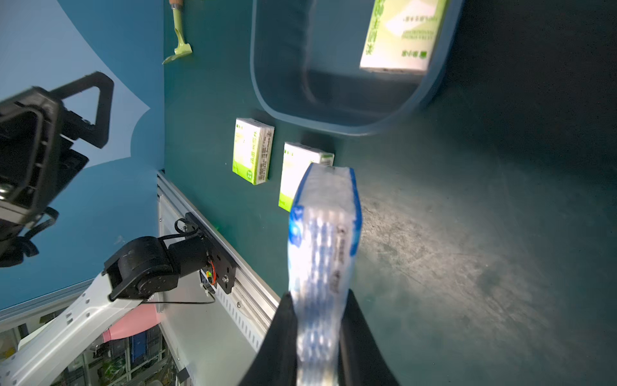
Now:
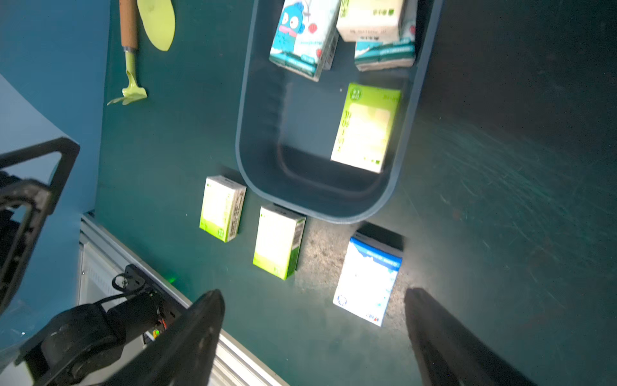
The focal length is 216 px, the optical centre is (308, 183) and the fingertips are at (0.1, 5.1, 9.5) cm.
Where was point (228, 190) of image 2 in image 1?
[255, 128]
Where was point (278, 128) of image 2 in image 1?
[303, 50]
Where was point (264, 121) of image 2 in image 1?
[286, 39]
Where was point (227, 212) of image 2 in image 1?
[254, 152]
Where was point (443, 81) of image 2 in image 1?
out of view
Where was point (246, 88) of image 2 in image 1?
out of view
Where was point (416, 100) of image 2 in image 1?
out of view
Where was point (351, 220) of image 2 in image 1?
[380, 126]
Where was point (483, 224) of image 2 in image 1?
out of view
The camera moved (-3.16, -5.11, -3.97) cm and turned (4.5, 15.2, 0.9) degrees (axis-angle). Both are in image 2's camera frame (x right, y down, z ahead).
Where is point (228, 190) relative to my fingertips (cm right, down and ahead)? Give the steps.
Same point in image 1: (255, 128)
Lens distortion: small, but non-square pixels can throw off triangulation
Depth by eye ≈ 28.7 cm
Right of the camera = (x - centre x) × depth / focal length = (228 - 308) × 28.7 / 216 = -10.6 cm
Down from the camera = (y - centre y) × depth / focal length = (190 - 183) × 28.7 / 216 = 0.9 cm
Offset = (right, down, depth) - fingertips = (-10.6, 0.9, 28.7) - (0.1, 5.1, 9.5) = (-10.7, -4.2, 19.2) cm
Between the fingers? no
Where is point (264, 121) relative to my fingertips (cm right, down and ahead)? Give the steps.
Same point in image 1: (286, 39)
Lens distortion: small
With the camera's turn undone = (286, 39) rotated by (-4.5, -15.2, -0.9) degrees = (225, 55)
Shift in y = 55 - 121 = -66 px
Pixels from centre = 55 - 183 = -128 px
Depth = (focal length × move down - pixels from centre × move ahead) / shift = (216 × (-5.11) - (-128) × (-3.97)) / (-66) = (-1103.76 - 508.16) / (-66) = -1611.92 / (-66) = 24.4 cm
Right of the camera ≈ -4.9 cm
Down from the camera ≈ -6.5 cm
Offset = (right, down, depth) - fingertips = (-4.9, -6.5, 24.4) - (0.1, 5.1, 9.5) = (-5.0, -11.6, 14.9) cm
Between the fingers? no
